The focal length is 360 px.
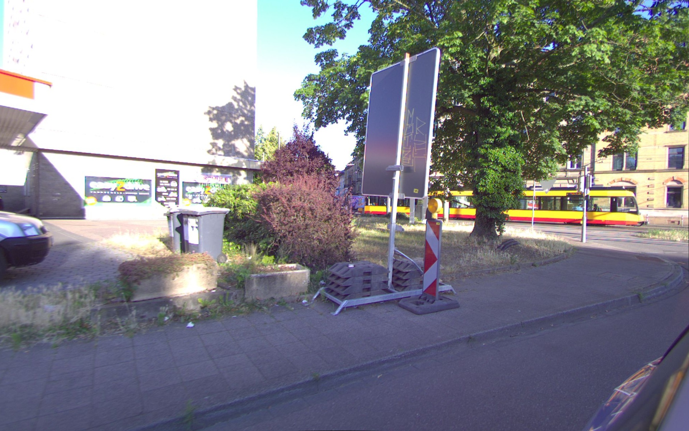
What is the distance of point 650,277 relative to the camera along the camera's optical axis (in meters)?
7.53

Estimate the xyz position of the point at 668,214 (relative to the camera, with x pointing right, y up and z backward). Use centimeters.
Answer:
(3065, -25, -3325)

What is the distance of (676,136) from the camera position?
3291cm

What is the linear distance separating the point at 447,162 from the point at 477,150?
5.96m

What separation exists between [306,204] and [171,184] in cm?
1963

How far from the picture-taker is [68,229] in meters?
12.9

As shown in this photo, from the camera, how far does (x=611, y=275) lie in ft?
25.0

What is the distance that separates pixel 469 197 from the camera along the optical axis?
35.1ft

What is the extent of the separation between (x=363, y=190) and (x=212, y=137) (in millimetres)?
21172

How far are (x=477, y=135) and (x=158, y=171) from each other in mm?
19082

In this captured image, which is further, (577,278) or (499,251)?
(499,251)

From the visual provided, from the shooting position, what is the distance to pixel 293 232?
6395 mm

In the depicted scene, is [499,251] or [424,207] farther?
[424,207]

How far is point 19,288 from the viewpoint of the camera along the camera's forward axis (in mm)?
4656

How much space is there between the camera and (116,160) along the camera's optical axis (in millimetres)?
20620

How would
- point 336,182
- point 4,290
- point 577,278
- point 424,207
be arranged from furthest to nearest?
point 424,207 → point 336,182 → point 577,278 → point 4,290

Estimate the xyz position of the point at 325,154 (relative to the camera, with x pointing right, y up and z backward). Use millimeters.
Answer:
(-559, 2102, -13668)

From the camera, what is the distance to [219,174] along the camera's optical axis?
25163mm

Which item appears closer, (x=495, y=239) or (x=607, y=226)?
(x=495, y=239)

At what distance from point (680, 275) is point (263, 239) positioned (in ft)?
30.3

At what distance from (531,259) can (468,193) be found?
9.86 ft

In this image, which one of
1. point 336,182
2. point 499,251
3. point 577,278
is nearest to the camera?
point 577,278

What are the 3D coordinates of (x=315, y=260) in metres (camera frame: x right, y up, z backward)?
(-0.41, -0.80, -5.99)
